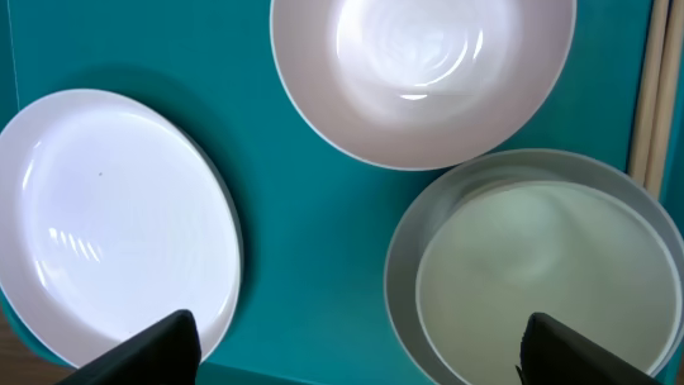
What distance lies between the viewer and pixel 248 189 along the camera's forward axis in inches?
9.77

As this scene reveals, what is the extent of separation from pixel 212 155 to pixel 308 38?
100mm

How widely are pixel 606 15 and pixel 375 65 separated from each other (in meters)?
0.109

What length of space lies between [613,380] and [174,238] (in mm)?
252

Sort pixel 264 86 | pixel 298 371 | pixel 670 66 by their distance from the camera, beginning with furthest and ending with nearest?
1. pixel 298 371
2. pixel 264 86
3. pixel 670 66

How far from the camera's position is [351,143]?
18.4 cm

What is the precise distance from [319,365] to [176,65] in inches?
7.97

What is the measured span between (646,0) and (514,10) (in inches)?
2.30

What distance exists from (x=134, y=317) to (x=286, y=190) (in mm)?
146

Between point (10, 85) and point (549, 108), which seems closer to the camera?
point (549, 108)

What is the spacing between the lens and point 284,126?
23.5 centimetres

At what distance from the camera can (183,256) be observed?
10.44 inches

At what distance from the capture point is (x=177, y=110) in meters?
0.252

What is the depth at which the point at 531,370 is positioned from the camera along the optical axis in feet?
0.292

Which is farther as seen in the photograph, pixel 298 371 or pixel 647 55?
pixel 298 371

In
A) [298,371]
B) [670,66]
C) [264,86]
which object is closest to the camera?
[670,66]

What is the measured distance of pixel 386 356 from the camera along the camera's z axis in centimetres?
24.4

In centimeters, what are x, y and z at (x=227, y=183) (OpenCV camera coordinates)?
(-6.9, -0.6, 25.1)

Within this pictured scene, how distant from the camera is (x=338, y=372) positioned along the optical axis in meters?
0.255

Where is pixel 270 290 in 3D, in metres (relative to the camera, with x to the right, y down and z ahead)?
(-0.044, 0.061, 0.258)

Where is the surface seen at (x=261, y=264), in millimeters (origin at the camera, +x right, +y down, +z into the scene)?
(-49, 44, 255)

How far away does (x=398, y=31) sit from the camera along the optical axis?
20.5 cm

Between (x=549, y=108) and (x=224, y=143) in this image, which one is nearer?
(x=549, y=108)
